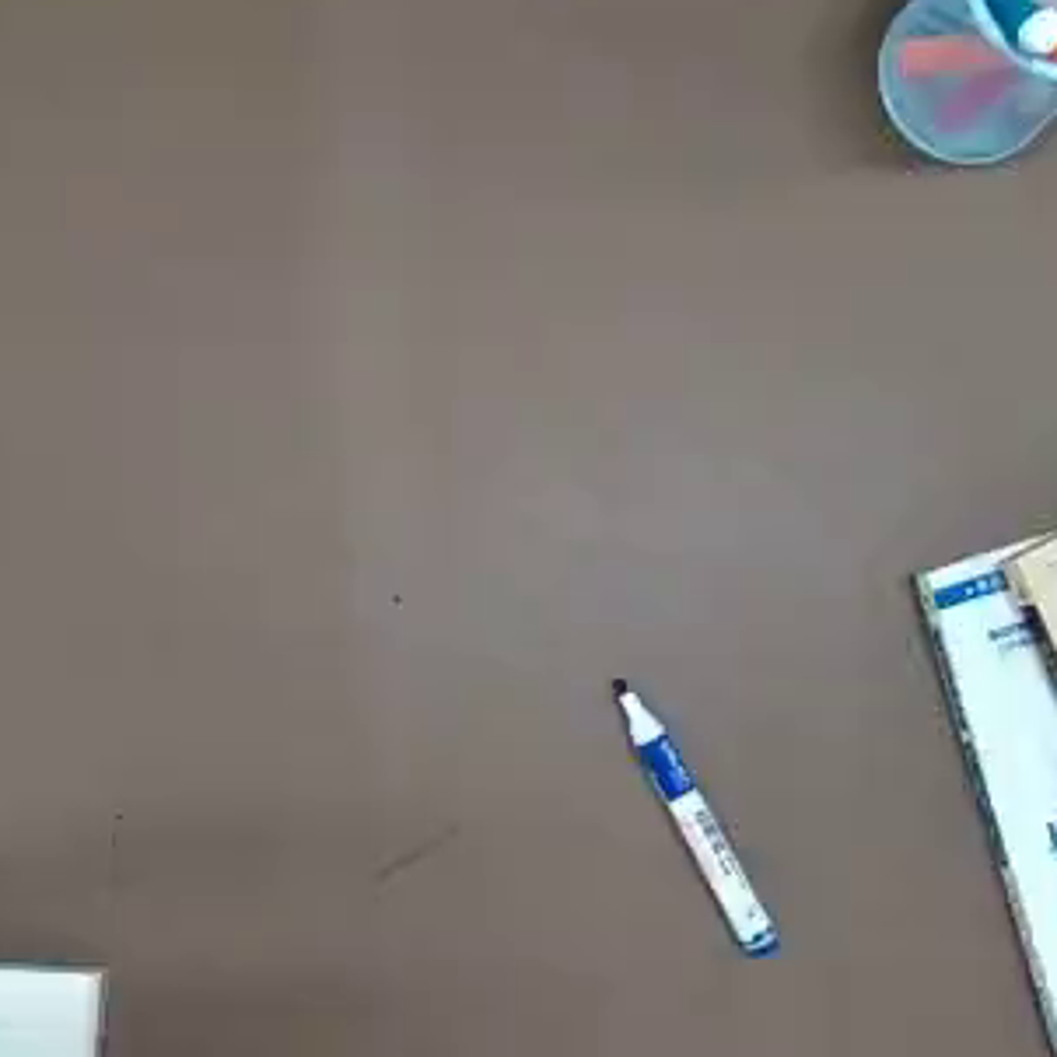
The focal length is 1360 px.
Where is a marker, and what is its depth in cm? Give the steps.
Position in the image: (694, 820)
Edge pixels: (620, 679), (766, 954)
Span in pixels = √((766 - 620)² + (954 - 679)²) = 311 px
Physical span ≈ 13.8 cm
Distance from the camera = focal length × physical span / span in pixels = 1360 × 13.8 / 311 = 60.3 cm
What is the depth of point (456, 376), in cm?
60.4
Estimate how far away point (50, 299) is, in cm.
60.0
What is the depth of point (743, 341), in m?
0.607
